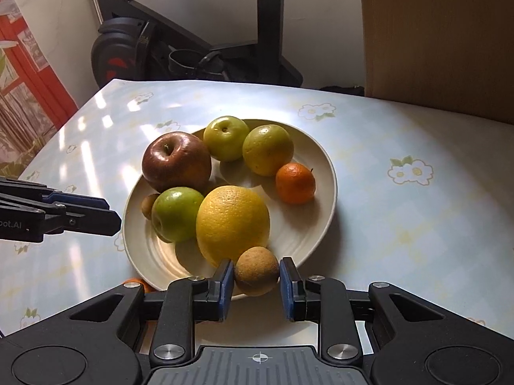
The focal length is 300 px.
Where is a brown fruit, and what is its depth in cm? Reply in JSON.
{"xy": [176, 160], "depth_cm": 25.1}
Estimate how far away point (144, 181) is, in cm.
29.2
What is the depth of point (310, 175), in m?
0.24
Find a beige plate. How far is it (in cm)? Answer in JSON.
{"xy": [297, 227], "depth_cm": 24.2}
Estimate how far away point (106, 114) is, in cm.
47.6
